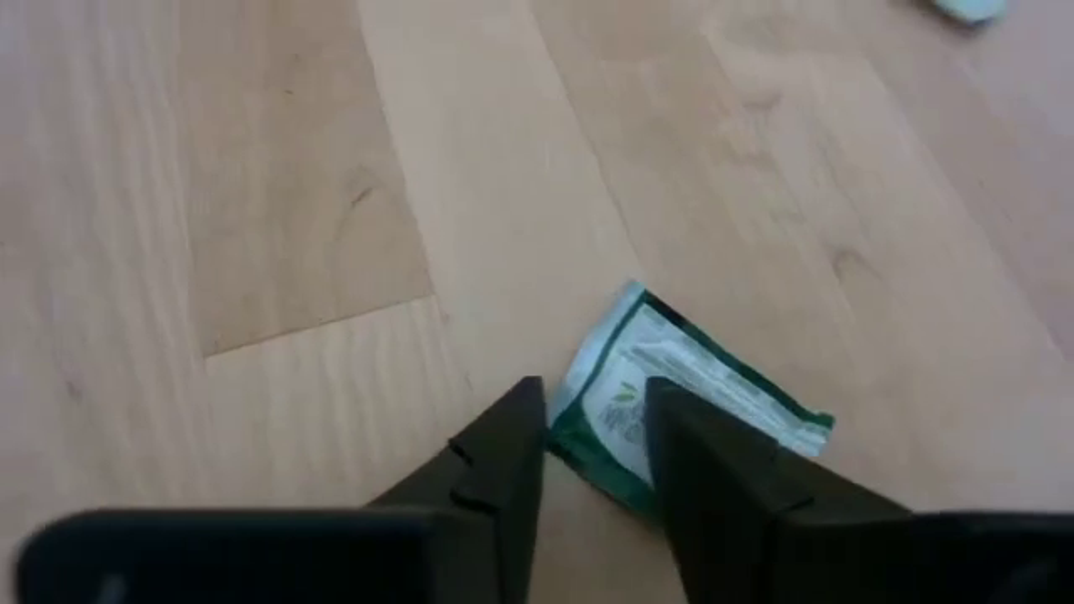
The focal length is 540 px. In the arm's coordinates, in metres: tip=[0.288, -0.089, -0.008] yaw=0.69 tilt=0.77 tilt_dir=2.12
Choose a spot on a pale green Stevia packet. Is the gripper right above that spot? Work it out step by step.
Pale green Stevia packet: pixel (646, 344)
Spot straight below the gripper: (588, 402)
Error right in the image: about 0.014 m
Error up in the image: about 0.013 m
Image right, in the arm's axes = (cos(yaw), sin(yaw)) = (cos(0.69), sin(0.69)) = (0.771, 0.637)
Image up, in the arm's axes = (-sin(yaw), cos(yaw)) = (-0.637, 0.771)
Move = error right * image right + error up * image up = 0.014 * (0.771, 0.637) + 0.013 * (-0.637, 0.771) = (0.003, 0.019) m
New position = tip + move = (0.288, -0.089) + (0.003, 0.019) = (0.291, -0.070) m
Distance to move = sqrt(0.003^2 + 0.019^2) = 0.019 m
Lined up (within 0.02 m)? 0.019 < 0.02, so yes
